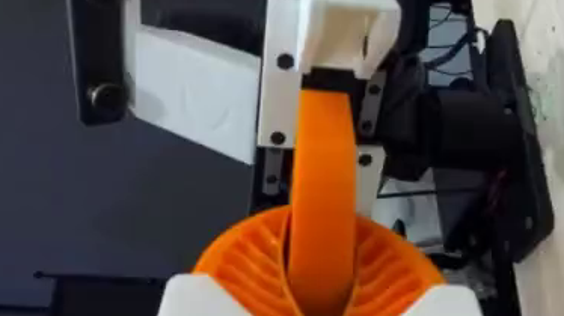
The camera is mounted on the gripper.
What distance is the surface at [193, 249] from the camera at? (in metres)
The surface at [193, 249] has a depth from the camera of 1.904 m.
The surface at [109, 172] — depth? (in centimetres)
The depth of the surface at [109, 172] is 197.2 cm.
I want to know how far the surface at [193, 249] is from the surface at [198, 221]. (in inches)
The distance of the surface at [193, 249] from the surface at [198, 221] is about 3.8 in.
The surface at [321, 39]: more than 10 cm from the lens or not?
Yes
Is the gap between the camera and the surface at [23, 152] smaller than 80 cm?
No
